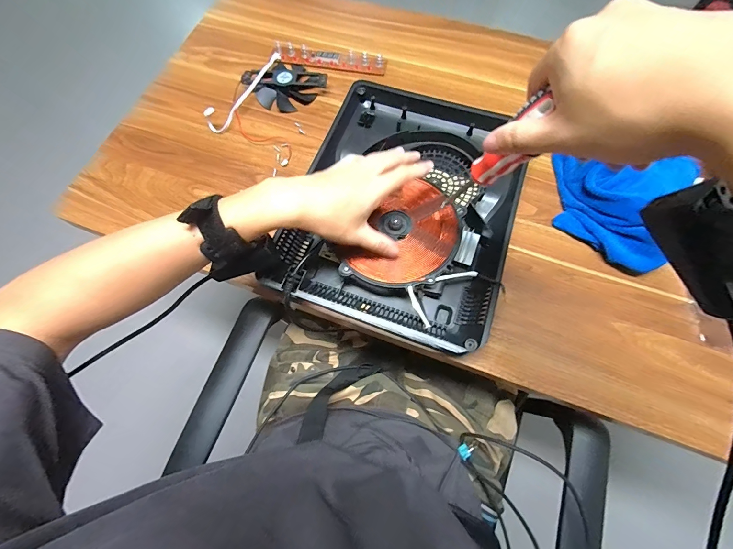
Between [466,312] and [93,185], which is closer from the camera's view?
[466,312]

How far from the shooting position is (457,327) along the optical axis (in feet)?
1.315

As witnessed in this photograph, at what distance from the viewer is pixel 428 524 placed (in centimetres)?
36.3

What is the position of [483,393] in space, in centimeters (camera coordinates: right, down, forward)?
(18.6, 18.9, 52.9)

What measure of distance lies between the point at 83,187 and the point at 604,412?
2.538ft

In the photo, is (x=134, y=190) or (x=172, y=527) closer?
(x=172, y=527)

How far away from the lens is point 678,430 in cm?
37.7

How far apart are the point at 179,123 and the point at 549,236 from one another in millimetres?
593

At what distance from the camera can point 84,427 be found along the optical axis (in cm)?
30.9

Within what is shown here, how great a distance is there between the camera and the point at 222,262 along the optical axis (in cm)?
35.3

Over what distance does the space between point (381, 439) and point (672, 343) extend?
385 mm

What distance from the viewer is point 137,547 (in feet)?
0.748

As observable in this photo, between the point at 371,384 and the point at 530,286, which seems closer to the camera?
the point at 530,286

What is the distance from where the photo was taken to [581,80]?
0.551ft

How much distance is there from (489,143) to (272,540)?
13.70 inches

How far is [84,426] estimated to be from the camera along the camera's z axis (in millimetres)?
308

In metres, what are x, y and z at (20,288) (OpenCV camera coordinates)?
(-0.281, 0.012, 0.270)

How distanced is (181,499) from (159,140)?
19.91 inches

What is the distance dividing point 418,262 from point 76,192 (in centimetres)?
52.5

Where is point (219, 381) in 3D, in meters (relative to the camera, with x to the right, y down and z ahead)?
(-0.216, 0.158, 0.491)

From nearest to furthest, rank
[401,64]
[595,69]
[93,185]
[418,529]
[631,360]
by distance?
[595,69] < [418,529] < [631,360] < [93,185] < [401,64]

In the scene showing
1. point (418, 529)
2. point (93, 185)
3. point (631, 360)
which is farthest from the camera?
point (93, 185)

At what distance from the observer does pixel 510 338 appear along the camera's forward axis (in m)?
0.418
